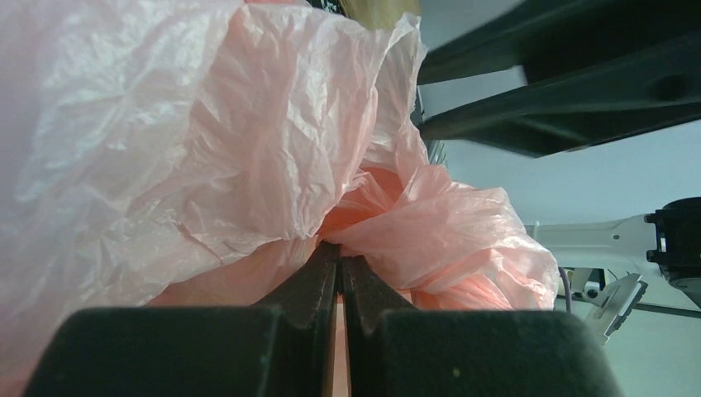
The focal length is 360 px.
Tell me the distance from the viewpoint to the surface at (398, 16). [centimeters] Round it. 50 cm.
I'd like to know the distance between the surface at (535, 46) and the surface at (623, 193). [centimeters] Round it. 77 cm.
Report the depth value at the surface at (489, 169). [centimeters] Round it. 82 cm.
